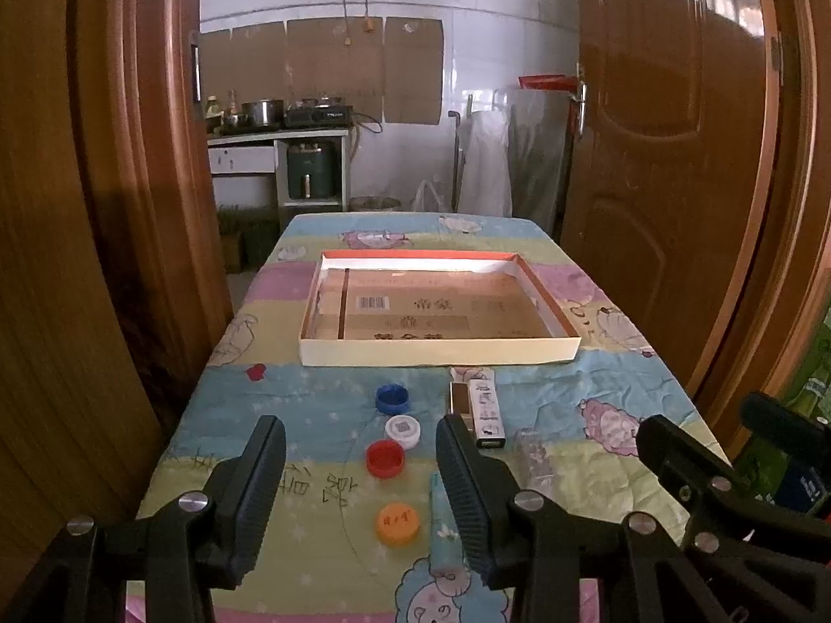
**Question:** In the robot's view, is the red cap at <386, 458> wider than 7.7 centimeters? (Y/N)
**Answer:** N

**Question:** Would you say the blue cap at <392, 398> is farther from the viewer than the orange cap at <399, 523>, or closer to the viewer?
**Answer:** farther

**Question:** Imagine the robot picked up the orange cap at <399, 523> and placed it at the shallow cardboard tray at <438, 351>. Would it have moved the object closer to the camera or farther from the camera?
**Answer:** farther

